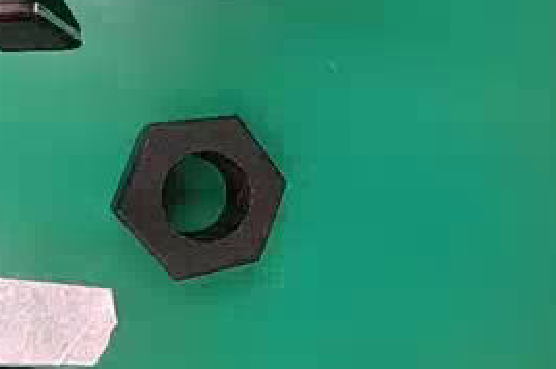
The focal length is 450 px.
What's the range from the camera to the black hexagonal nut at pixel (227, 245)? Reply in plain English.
The black hexagonal nut at pixel (227, 245) lies at roughly 10.1 in from the camera.

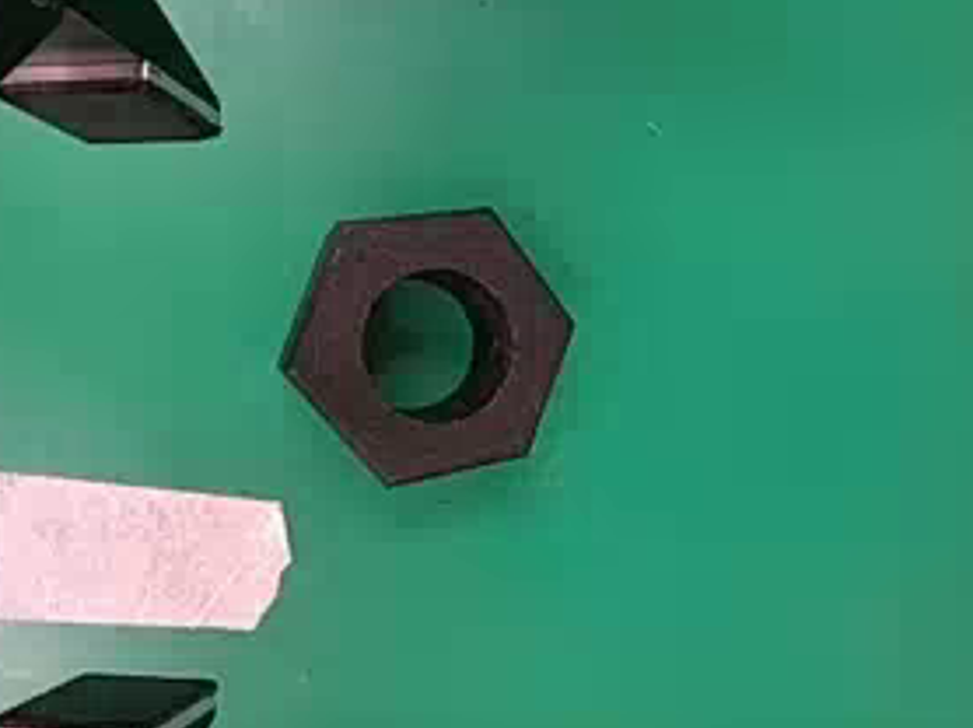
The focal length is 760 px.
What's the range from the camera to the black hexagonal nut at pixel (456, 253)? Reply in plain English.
The black hexagonal nut at pixel (456, 253) lies at roughly 9.9 in from the camera.

